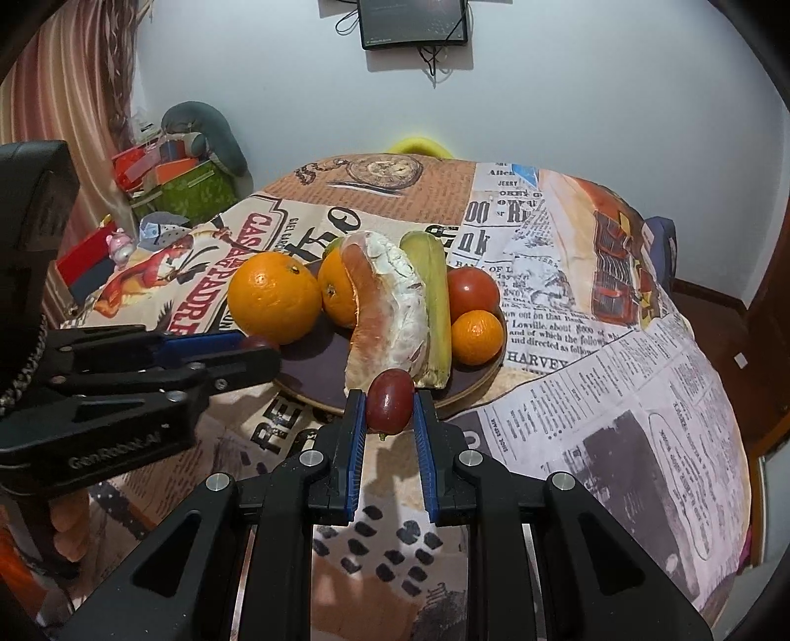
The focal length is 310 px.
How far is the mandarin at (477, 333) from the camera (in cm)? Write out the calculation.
Actual span ≈ 3.5 cm
Edges: (477, 310), (479, 365)
Span in the image = √((479 − 477)² + (365 − 310)²) = 55 px
Distance from the camera = focal length × actual span ÷ span in the image = 310 × 3.5 ÷ 55 = 19.7 cm
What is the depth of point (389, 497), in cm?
14.5
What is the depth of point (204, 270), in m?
0.31
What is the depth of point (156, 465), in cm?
15.3
